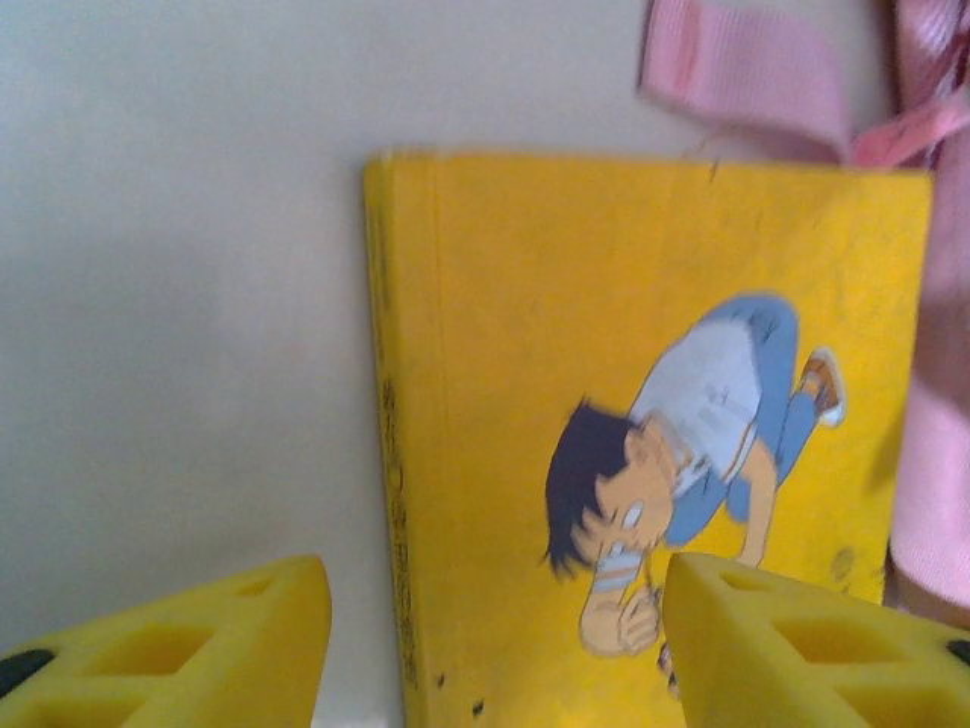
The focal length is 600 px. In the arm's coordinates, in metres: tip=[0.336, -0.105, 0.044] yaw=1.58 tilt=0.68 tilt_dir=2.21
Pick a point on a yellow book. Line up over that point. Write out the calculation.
Yellow book: pixel (637, 455)
Where the gripper would land: (445, 552)
Offset right in the picture ~ 0.043 m
Offset up in the picture ~ 0.014 m
Picture right, in the arm's axes = (cos(yaw), sin(yaw)) = (cos(1.58), sin(1.58)) = (-0.009, 1.000)
Picture up, in the arm's axes = (-sin(yaw), cos(yaw)) = (-1.000, -0.009)
Move = offset right * picture right + offset up * picture up = 0.043 * (-0.009, 1.000) + 0.014 * (-1.000, -0.009) = (-0.014, 0.043) m
New position = tip + move = (0.336, -0.105) + (-0.014, 0.043) = (0.322, -0.062) m
Distance to move = sqrt((-0.014)**2 + 0.043**2) = 0.045 m
Lined up already (within 0.02 m)? 0.045 >= 0.02, so no
